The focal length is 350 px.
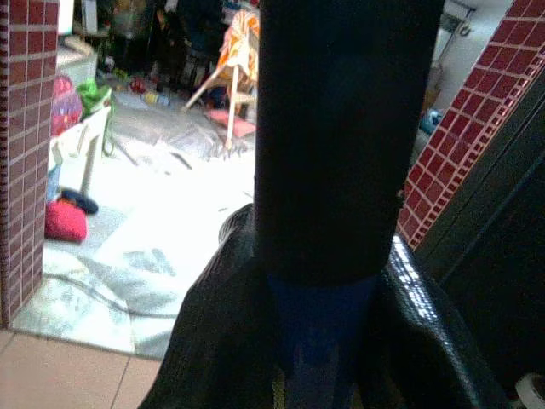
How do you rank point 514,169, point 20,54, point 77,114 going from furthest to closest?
point 77,114 > point 514,169 > point 20,54

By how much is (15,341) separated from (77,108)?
25.73 inches

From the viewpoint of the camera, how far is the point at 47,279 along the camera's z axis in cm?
104.6

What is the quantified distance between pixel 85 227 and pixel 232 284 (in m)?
1.346

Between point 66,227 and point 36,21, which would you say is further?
point 66,227

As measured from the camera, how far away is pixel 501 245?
81.9cm

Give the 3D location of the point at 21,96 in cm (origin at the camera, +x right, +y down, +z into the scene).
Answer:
(-47.4, -19.1, 65.5)

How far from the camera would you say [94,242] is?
1243mm

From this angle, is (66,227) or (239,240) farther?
(66,227)

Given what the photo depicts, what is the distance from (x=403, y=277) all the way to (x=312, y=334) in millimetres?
19

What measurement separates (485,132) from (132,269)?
3.647 ft

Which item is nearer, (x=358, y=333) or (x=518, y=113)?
(x=358, y=333)

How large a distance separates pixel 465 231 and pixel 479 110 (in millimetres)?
272

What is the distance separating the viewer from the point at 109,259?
47.22 inches

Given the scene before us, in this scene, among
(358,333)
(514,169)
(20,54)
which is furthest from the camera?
(514,169)

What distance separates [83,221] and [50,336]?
438mm

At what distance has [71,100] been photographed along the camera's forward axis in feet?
3.310

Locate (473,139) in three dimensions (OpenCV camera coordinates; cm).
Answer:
(42.5, -12.5, 73.7)

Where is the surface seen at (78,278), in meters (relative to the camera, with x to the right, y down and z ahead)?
(-0.614, 0.251, 1.092)

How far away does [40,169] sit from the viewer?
81.4 centimetres

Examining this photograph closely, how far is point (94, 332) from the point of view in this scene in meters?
0.961

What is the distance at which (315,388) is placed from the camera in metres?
0.067

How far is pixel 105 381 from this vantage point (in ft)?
2.864
